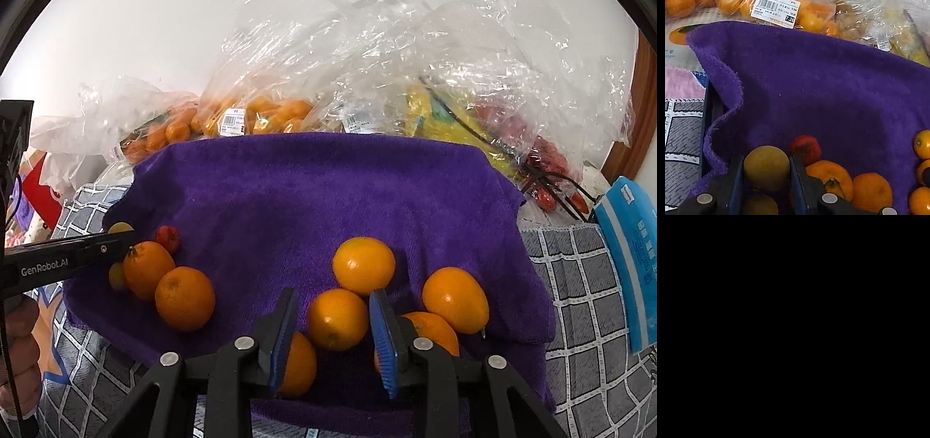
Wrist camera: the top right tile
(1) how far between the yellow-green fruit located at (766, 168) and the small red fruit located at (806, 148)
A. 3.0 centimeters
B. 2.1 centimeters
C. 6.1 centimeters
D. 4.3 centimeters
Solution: D
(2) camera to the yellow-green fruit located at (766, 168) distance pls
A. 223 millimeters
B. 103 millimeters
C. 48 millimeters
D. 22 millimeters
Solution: B
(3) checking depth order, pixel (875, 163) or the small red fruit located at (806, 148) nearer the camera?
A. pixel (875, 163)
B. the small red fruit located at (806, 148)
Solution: B
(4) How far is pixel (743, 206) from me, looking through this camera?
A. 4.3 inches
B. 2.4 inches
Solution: A
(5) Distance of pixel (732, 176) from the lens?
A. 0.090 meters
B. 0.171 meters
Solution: A
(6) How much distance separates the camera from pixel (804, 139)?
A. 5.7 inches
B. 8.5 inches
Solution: A
